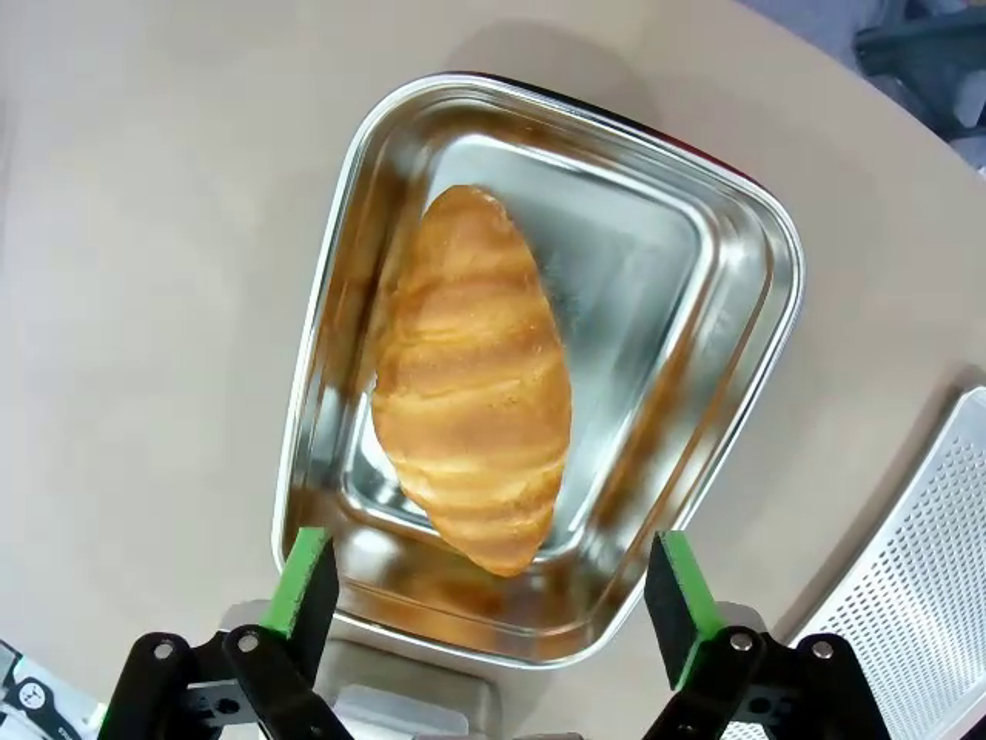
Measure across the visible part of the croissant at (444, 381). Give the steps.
Actual span ≈ 6.3 cm
Edge pixels: (375, 381), (569, 381)
Apparent span = 569 - 375 = 194 px
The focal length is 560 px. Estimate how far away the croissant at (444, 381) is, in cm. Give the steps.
Depth = focal length × actual span / apparent span = 560 × 6.3 / 194 = 18.2 cm
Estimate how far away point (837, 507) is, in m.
0.228
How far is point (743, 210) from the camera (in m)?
0.146
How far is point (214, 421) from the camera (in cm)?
22.6
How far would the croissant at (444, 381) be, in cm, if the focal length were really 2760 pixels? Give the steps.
Depth = focal length × actual span / apparent span = 2760 × 6.3 / 194 = 89.6 cm
